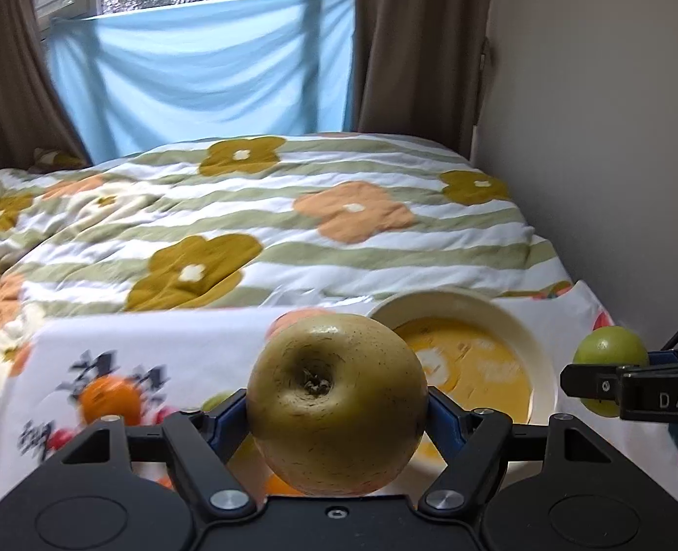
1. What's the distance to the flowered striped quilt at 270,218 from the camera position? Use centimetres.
84.0 cm
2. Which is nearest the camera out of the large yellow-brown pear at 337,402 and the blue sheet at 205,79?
The large yellow-brown pear
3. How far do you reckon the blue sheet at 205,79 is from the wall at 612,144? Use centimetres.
145.4 cm
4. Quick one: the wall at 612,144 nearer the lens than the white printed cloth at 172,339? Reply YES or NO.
NO
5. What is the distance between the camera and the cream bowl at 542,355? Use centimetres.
31.0 cm
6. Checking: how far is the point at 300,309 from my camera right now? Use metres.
0.389 m
